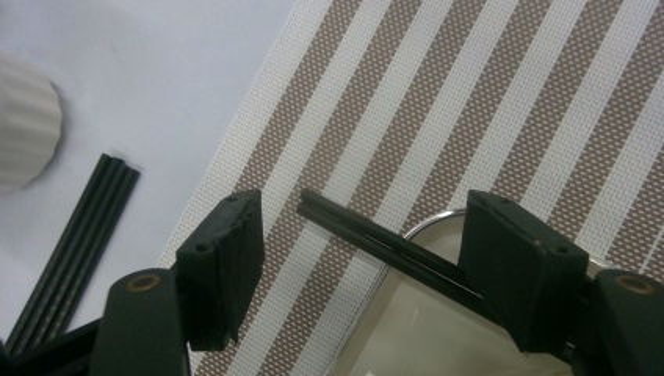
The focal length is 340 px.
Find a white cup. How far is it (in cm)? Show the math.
Location: (30, 115)
Endpoints: (30, 68), (30, 180)
Size in the image = 180 - 68 = 112 px
Physical size ≈ 4.9 cm
Depth = focal length * physical size / size in the image = 340 * 4.9 / 112 = 14.9 cm
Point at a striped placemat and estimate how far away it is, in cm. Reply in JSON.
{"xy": [425, 99], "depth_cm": 13.4}
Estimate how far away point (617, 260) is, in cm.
12.0
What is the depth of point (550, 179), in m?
0.126
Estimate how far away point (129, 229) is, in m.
0.147
